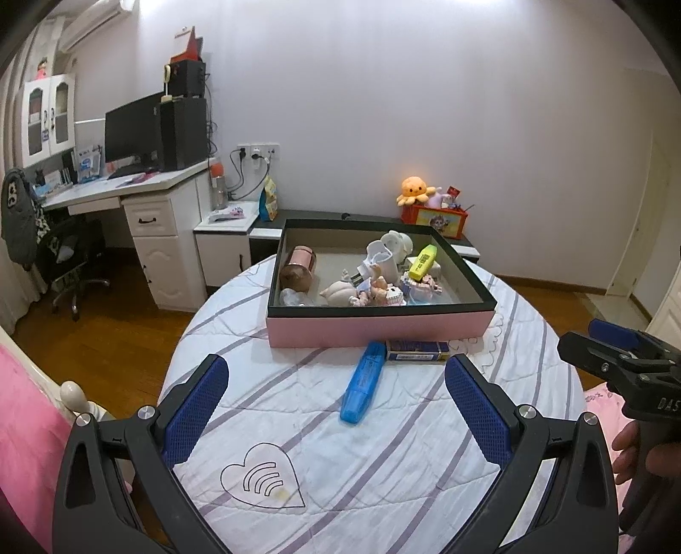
Operator: Which is nearer to us in this shot, the quilted table at <383, 469> or the box at <379, 328>?
[A] the box [B] the quilted table
Robot: [B]
Operator: Find the depth of the spot at <190, 370>.
[A] 43 centimetres [B] 24 centimetres
Robot: [B]
Operator: Any idea how far the box at <379, 328> is from the spot at <264, 218>?
[A] 117 centimetres [B] 174 centimetres
Robot: [A]
Operator: Where along the depth axis is the spot at <144, 251>, counting from the camera?
[A] 204 centimetres [B] 103 centimetres
Robot: [B]
Operator: How distant is the spot at <527, 211> from the quilted table at <383, 469>?
[A] 103 centimetres [B] 56 centimetres [C] 191 centimetres
Robot: [C]
Operator: What's the depth of the spot at <264, 218> in this frame?
[A] 541 centimetres [B] 131 centimetres [C] 267 centimetres
Robot: [B]
Operator: Camera-to-spot at <527, 211> range?
[A] 69 centimetres [B] 142 centimetres
Robot: [B]
